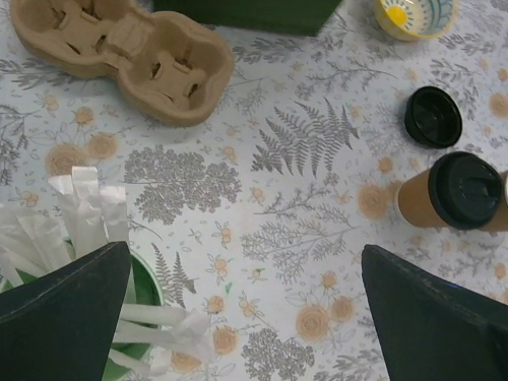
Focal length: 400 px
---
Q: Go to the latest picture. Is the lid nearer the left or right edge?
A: right
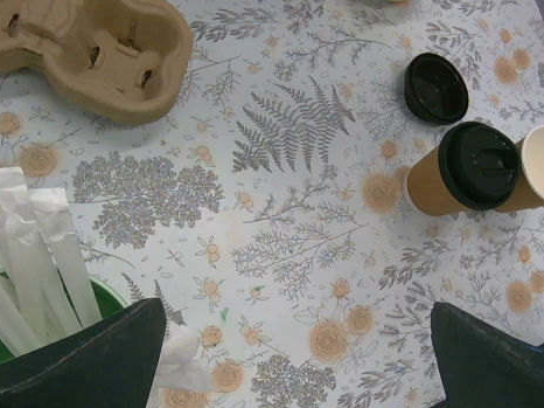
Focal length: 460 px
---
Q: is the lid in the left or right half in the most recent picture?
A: right
